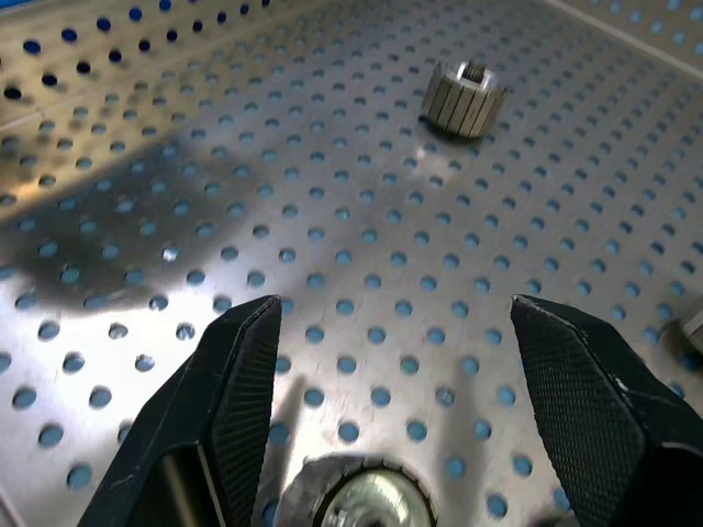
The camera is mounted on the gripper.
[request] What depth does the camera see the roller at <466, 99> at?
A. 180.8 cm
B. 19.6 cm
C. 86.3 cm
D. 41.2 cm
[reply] B.
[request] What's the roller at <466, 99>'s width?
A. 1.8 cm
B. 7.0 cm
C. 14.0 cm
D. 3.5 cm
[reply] D.
